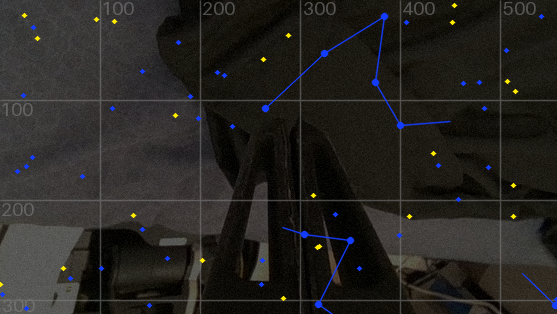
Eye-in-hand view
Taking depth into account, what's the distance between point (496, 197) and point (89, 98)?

Roughly 29.8 cm.

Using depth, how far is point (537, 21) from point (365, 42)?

Roughly 11.7 cm.

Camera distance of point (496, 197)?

Roughly 36.4 cm.

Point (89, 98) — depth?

Roughly 19.2 cm.

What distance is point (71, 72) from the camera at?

Roughly 18.3 cm.

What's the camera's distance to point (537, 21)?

Roughly 28.1 cm.

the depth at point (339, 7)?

Roughly 21.7 cm.

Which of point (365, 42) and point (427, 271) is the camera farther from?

Point (427, 271).

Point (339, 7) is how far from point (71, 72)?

Roughly 11.9 cm.

